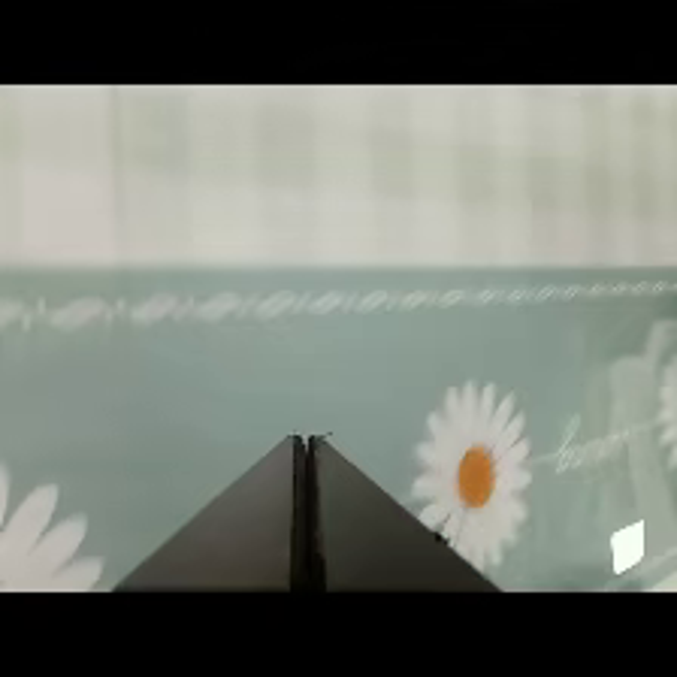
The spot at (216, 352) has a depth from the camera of 34.8 cm.
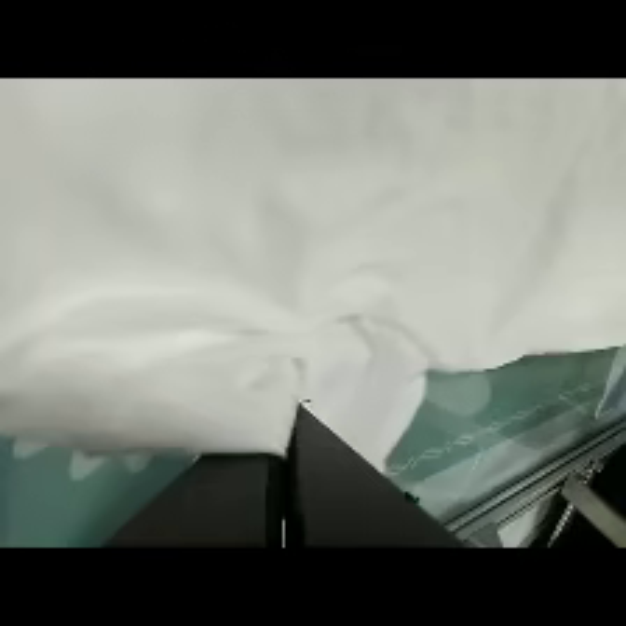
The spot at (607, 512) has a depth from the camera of 54.8 cm.
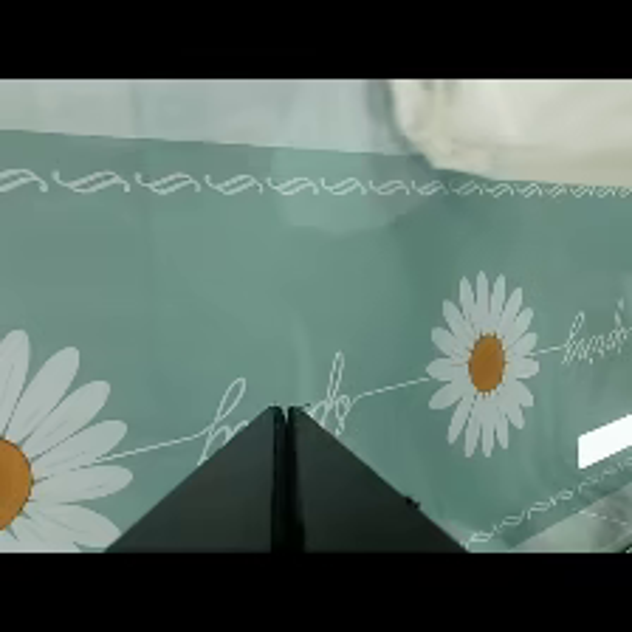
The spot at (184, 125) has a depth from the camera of 30.1 cm.
